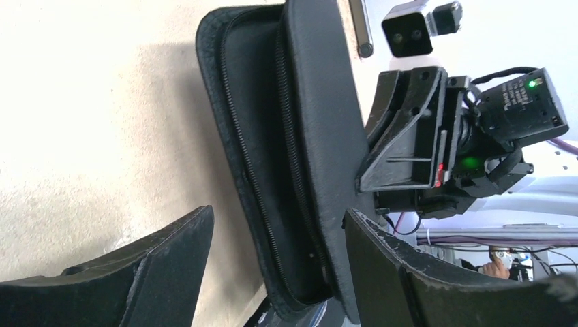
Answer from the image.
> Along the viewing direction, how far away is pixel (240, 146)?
170 mm
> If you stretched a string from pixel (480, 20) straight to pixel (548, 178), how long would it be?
389 mm
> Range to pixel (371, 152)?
222 mm
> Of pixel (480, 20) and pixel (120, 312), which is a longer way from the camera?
Pixel (480, 20)
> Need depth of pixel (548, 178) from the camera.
350 mm
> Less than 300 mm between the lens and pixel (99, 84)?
Yes
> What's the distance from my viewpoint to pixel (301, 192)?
168 mm
